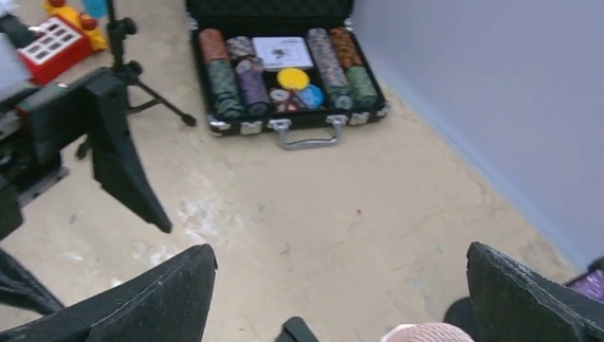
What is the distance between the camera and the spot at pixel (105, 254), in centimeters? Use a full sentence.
Relative to the camera, the spot at pixel (105, 254) sits at a depth of 58.3 cm.

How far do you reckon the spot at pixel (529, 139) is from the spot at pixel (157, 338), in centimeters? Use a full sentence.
As the crow flies, the spot at pixel (529, 139) to the spot at pixel (157, 338) is 73.1 cm.

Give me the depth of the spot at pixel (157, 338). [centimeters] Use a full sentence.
In this image, the depth of the spot at pixel (157, 338) is roughly 10.7 cm.

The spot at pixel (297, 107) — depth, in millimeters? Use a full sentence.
The camera sees the spot at pixel (297, 107) at a depth of 756 mm.

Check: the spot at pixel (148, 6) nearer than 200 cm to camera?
yep

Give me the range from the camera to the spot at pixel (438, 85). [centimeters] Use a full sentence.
The spot at pixel (438, 85) appears at a camera distance of 80.8 cm.

